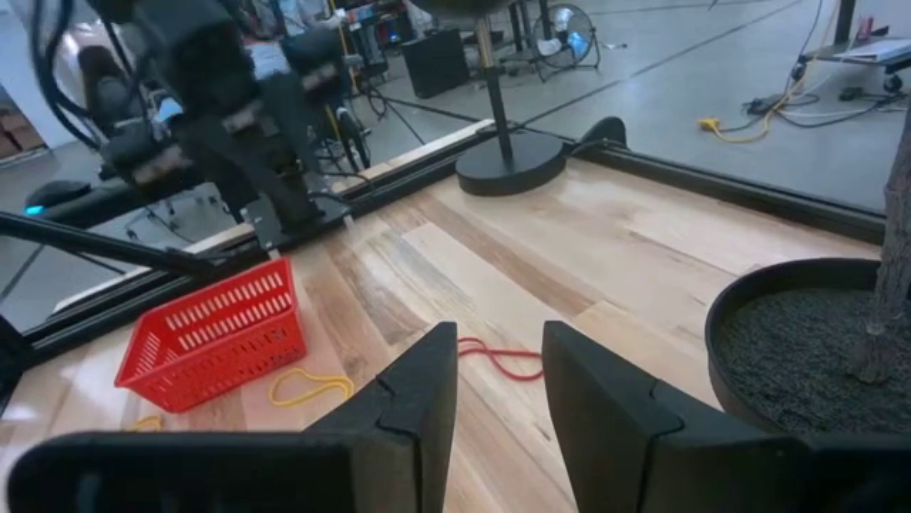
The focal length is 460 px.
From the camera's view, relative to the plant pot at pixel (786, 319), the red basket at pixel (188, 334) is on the left.
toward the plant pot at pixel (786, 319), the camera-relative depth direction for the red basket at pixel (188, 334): closer
